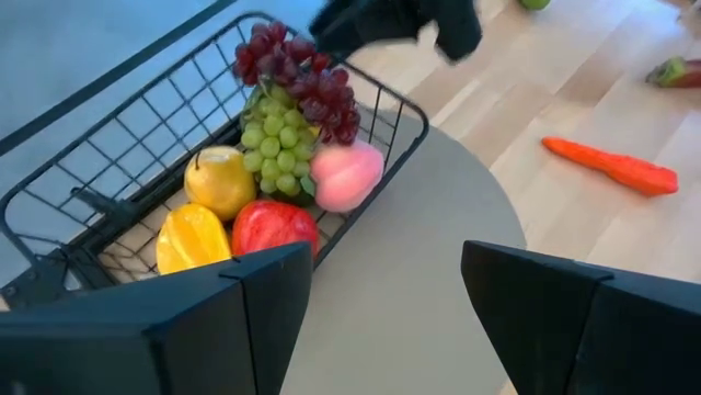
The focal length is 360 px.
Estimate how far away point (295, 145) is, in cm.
33.1
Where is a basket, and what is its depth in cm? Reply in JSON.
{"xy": [95, 202], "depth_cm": 37.0}
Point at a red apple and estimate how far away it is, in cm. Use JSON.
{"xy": [274, 224], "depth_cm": 31.7}
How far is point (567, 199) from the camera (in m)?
0.407
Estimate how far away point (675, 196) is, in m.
0.408
